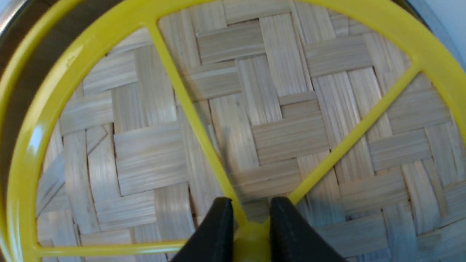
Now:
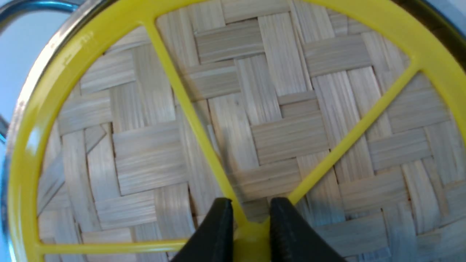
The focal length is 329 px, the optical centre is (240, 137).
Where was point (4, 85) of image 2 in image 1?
out of view
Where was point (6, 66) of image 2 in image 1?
out of view
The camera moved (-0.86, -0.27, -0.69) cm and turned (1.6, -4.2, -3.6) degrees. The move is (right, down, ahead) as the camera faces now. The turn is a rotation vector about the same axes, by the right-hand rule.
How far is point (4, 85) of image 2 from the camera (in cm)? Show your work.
In image 1: out of view, so can't triangulate
Depth by eye ≈ 19.0 cm
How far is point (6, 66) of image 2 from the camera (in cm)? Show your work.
In image 1: out of view, so can't triangulate
Depth by eye ≈ 19.0 cm
